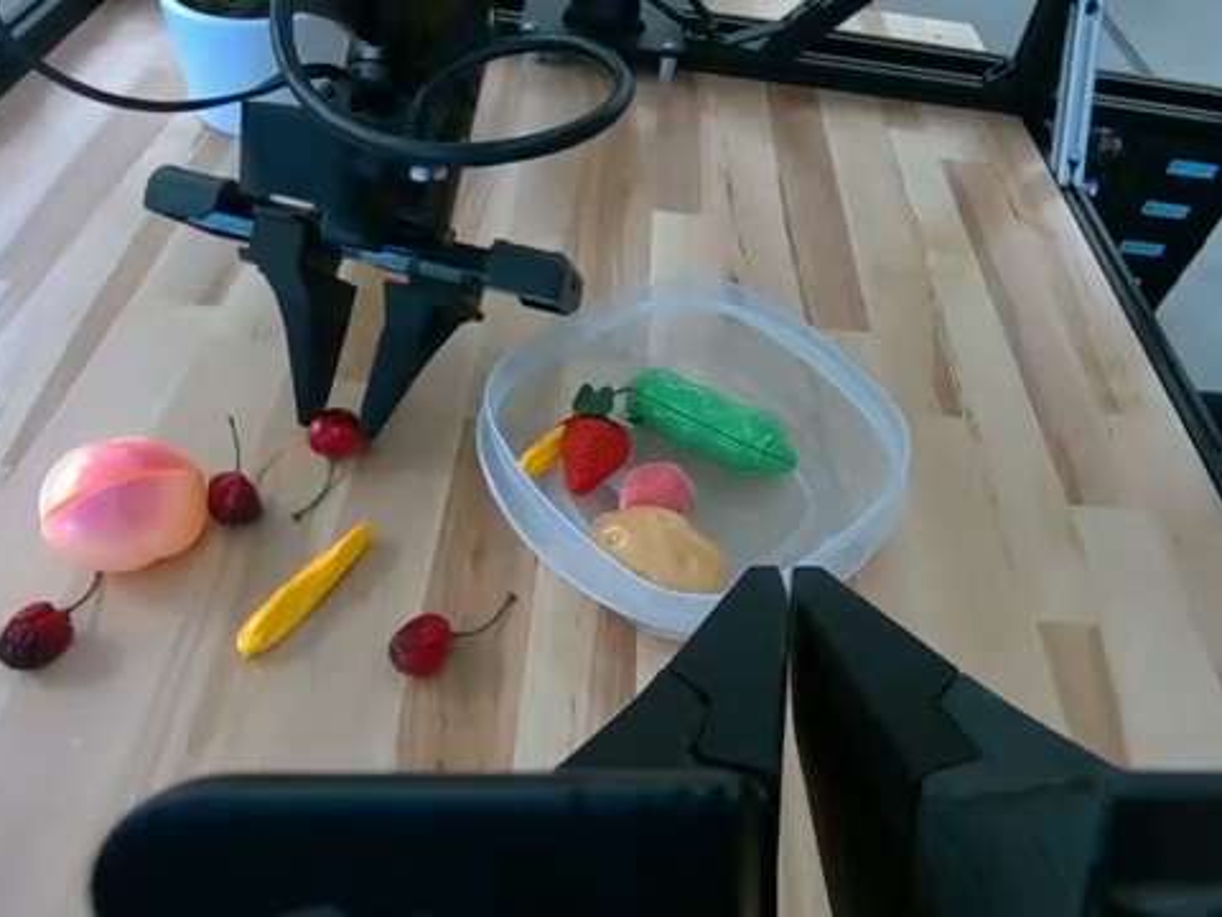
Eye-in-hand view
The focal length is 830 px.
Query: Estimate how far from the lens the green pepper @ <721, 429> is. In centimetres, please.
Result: 39.2cm
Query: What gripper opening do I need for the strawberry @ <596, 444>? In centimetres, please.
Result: 3.1cm
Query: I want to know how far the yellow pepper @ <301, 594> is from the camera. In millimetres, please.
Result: 325mm
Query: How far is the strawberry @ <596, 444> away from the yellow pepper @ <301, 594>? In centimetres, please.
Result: 13.6cm
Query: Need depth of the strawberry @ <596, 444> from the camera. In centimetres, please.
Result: 37.9cm
